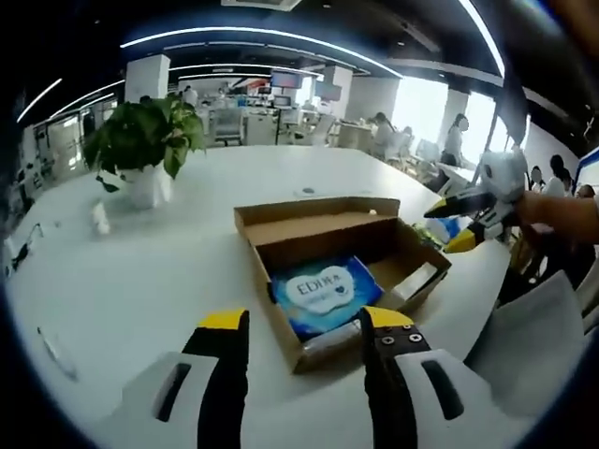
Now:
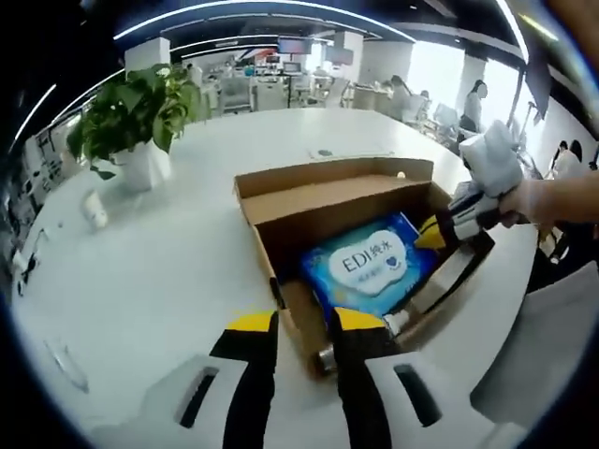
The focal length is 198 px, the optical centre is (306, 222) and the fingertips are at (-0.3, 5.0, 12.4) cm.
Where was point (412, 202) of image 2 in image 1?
[379, 234]
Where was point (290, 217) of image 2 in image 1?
[281, 242]
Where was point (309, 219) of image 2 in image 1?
[295, 245]
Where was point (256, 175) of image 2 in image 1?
[254, 208]
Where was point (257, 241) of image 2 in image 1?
[256, 259]
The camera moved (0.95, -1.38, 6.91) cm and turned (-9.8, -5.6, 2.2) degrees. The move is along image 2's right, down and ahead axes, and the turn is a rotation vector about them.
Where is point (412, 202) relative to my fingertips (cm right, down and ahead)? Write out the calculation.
In image 1: (379, 234)
Lens distortion: too large to triangulate
Depth ≈ 28.8 cm
Right of the camera ≈ 17.2 cm
Down from the camera ≈ -3.3 cm
From the fingertips = (right, down, depth) - fingertips = (17.2, -3.3, 28.8) - (-0.3, 5.0, 12.4) = (17.5, -8.3, 16.4) cm
Between the fingers? no
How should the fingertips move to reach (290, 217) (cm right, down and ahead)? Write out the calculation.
In image 1: (281, 242)
Lens distortion: small
Without the rotation = (281, 242) rotated by (9.8, 5.6, -2.2) degrees = (301, 209)
Parallax in x = 301 - 290 = 11 px
Pixels from centre = 301 - 306 = -5 px
Depth = (focal length · move right - pixels from centre · move ahead) / parallax = (198 · 0.95 - (-5) · 6.91) / 11 = (188.1 - (-34.55)) / 11 = 222.65 / 11 = 20.2 cm
Right of the camera = (x - centre x) · depth / focal length = (290 - 306) · 20.2 / 198 = -1.6 cm
Down from the camera = (y - centre y) · depth / focal length = (217 - 222) · 20.2 / 198 = -0.5 cm
From the fingertips = (right, down, depth) - fingertips = (-1.6, -0.5, 20.2) - (-0.3, 5.0, 12.4) = (-1.3, -5.5, 7.8) cm
Between the fingers? no
